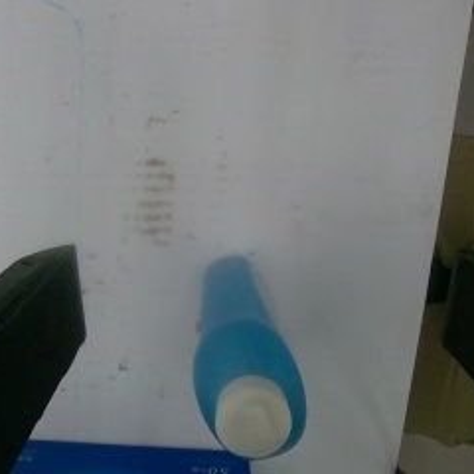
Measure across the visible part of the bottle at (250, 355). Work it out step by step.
True size ≈ 4.7 cm
Endpoints: (193, 382), (283, 341)
Size in pixels = √((283 - 193)² + (382 - 341)²) = 99 px
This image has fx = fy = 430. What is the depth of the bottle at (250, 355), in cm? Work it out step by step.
Depth = focal length · true size / size in pixels = 430 · 4.7 / 99 = 20.4 cm
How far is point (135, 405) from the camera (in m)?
0.380
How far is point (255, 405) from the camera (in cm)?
17.2
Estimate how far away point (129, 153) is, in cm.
34.5
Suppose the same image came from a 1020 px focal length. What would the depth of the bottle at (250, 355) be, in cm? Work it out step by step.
Depth = focal length · true size / size in pixels = 1020 · 4.7 / 99 = 48.4 cm
